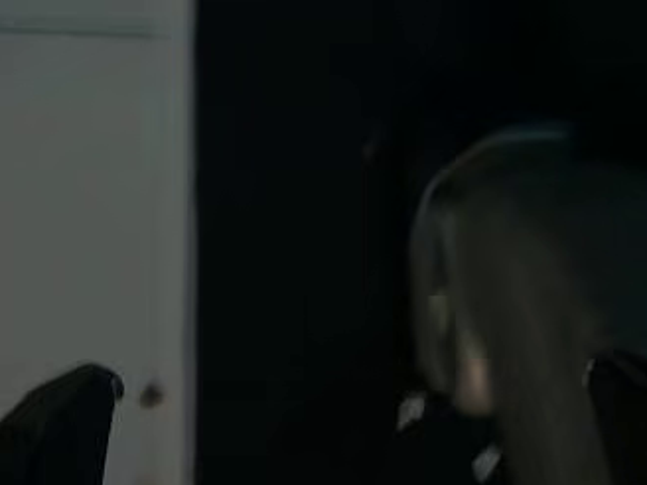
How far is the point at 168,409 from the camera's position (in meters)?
0.64

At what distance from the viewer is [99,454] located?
10.0 centimetres

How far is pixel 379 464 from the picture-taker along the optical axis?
24.63 inches

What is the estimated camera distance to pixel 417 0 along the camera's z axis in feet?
1.84

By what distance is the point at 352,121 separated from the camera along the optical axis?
57.6cm

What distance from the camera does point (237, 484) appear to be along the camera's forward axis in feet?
2.08

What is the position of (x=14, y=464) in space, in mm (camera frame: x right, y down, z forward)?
(-31, 22, 78)

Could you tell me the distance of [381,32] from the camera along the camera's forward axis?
564mm

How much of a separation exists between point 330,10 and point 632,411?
49.7 centimetres

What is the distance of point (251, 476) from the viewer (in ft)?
2.08

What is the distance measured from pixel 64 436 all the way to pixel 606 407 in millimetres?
68

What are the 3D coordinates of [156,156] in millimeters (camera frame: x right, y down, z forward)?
(-127, -65, 609)

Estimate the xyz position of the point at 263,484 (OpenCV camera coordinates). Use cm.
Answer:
(-4.8, 19.2, 63.4)

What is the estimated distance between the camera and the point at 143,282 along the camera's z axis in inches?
24.79

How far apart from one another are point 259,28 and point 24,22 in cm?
18.7
